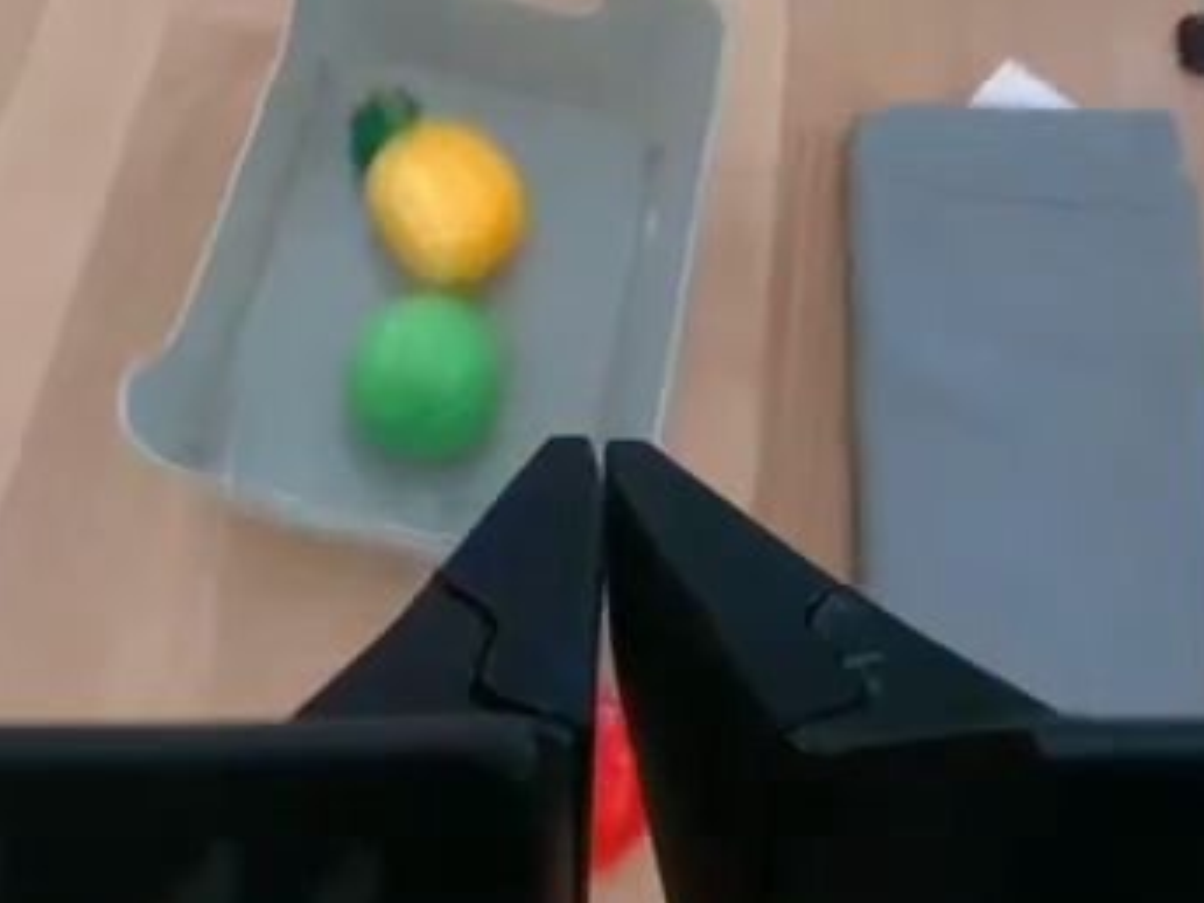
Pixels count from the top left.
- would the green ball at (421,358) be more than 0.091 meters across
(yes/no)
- no
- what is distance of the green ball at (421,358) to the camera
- Maybe 33.1 centimeters.
